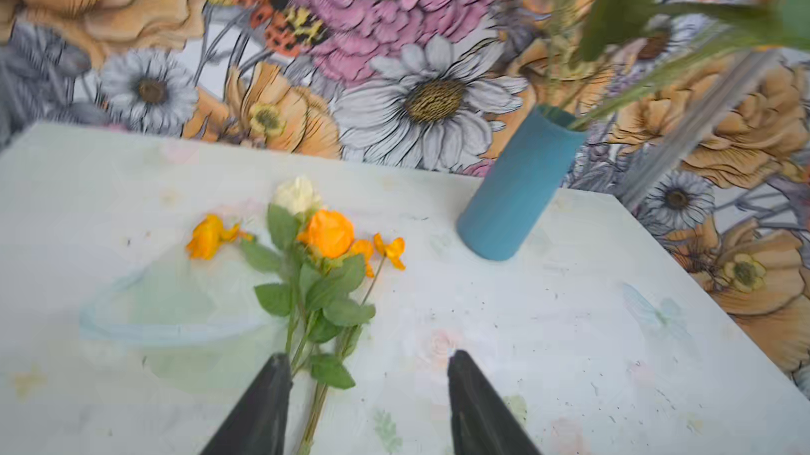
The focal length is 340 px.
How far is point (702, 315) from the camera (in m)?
0.56
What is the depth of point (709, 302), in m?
0.59
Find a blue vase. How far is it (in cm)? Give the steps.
Location: (521, 183)
Endpoints: (476, 253), (566, 113)
Apparent size = √((566 - 476)² + (253 - 113)²) = 166 px
Actual size ≈ 22.0 cm
Depth = focal length × actual size / apparent size = 340 × 22.0 / 166 = 45.1 cm
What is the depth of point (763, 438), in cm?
41.8
